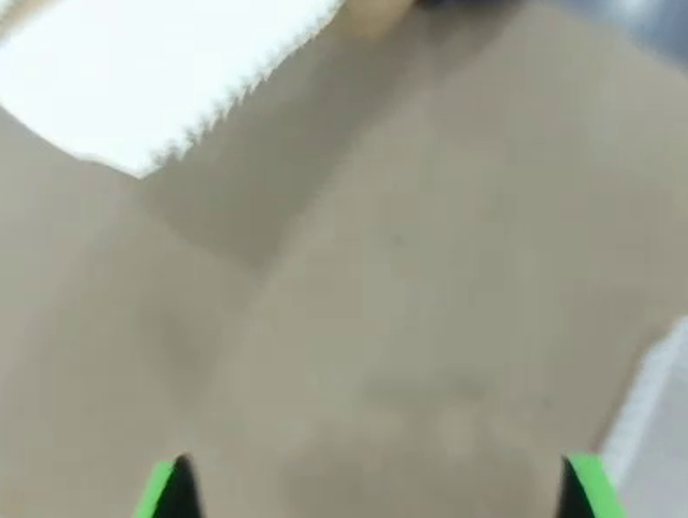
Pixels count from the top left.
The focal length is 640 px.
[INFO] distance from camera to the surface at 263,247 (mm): 456
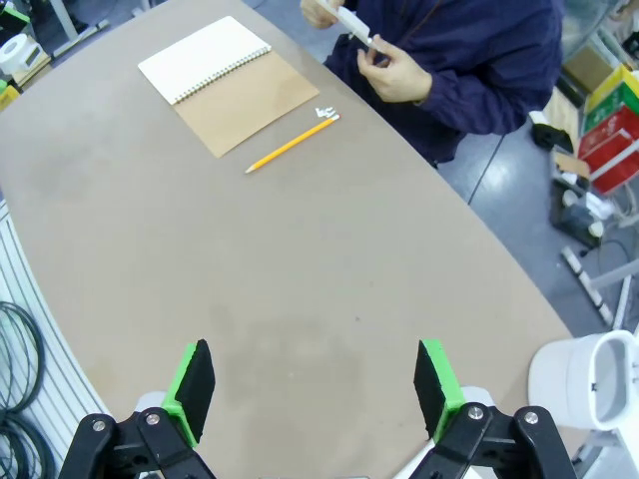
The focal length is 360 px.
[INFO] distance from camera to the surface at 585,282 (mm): 1448
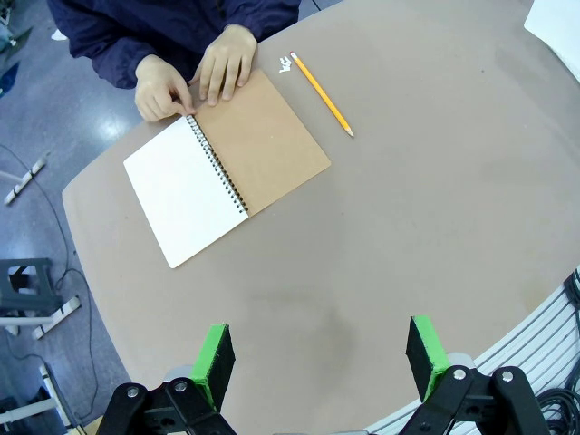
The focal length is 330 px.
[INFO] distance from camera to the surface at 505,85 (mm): 420
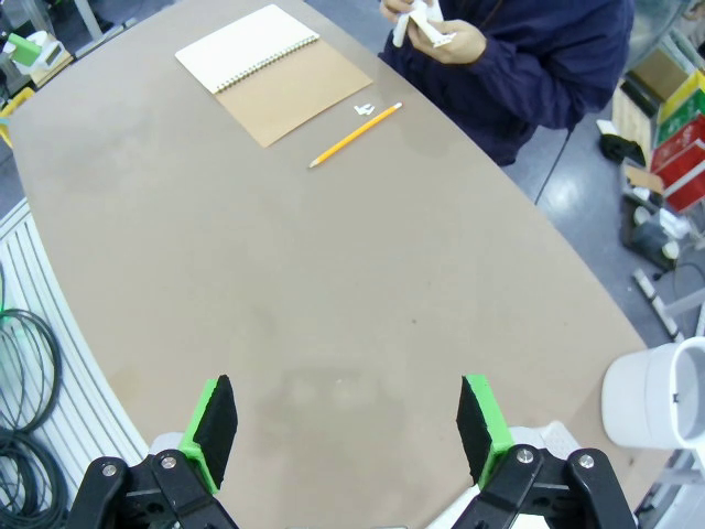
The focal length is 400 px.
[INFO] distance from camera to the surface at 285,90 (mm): 556
